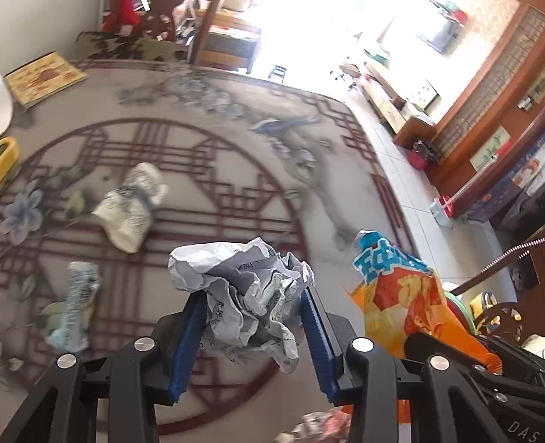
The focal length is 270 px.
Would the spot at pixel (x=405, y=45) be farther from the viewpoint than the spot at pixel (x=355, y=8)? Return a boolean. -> false
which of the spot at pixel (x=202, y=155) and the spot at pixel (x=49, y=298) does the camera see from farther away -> I'd go with the spot at pixel (x=202, y=155).
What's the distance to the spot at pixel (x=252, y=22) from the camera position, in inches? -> 62.0 inches or so.
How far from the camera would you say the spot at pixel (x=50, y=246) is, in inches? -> Maybe 8.8 inches.
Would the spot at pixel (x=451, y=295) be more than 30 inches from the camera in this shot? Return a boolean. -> false
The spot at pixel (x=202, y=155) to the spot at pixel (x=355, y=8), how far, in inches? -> approx 204.6 inches
